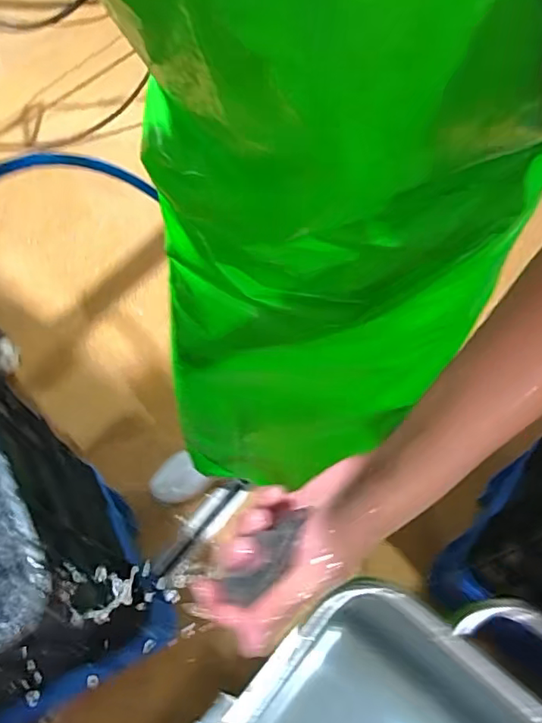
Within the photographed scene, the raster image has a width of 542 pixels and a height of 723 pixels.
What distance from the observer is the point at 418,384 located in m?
0.694

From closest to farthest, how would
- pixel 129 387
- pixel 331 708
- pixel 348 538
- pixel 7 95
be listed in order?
pixel 348 538
pixel 331 708
pixel 129 387
pixel 7 95

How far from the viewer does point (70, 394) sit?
133.2cm

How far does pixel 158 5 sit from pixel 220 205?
19.3cm

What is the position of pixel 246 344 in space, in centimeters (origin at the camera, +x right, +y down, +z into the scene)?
(-3.0, -1.9, 65.6)

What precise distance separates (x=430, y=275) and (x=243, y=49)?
1.006 ft

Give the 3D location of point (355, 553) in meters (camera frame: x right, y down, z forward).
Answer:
(0.048, 0.109, 0.300)

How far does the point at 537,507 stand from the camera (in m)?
0.723

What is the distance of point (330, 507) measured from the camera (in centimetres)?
31.2

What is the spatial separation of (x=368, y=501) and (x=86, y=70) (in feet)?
6.667

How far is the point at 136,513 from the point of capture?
120.2cm

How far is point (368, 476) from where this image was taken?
1.046 feet

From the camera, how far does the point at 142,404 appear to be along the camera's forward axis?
4.392 ft

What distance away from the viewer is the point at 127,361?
4.595 ft

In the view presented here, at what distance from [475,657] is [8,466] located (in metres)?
0.457

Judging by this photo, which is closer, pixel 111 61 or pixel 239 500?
pixel 239 500

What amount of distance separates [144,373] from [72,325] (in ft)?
0.810

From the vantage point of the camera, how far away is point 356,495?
312 millimetres

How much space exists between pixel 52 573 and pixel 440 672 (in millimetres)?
635

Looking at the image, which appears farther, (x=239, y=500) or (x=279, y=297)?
(x=239, y=500)

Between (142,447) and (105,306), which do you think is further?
(105,306)

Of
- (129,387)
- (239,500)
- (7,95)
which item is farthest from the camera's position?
(7,95)

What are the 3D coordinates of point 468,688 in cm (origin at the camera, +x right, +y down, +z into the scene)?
(29.7, 49.1, 78.5)
